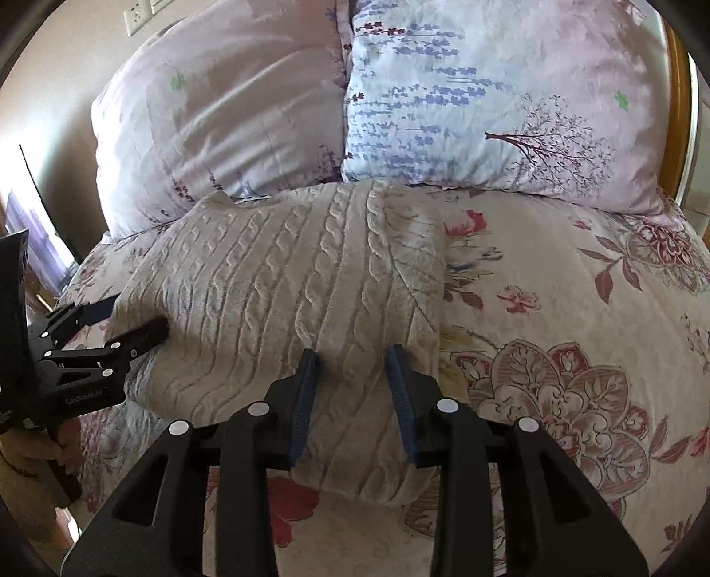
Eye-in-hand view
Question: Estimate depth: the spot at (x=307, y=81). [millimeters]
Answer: ~237 mm

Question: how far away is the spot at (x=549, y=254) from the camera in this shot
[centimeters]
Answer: ~17.6 cm

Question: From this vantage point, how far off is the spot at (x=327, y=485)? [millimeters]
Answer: ~90 mm

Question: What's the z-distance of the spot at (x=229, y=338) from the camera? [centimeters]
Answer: ~14.2 cm

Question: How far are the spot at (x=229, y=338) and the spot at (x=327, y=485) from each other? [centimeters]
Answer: ~9.4 cm

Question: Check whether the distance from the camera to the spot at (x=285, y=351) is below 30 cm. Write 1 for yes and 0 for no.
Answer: 1

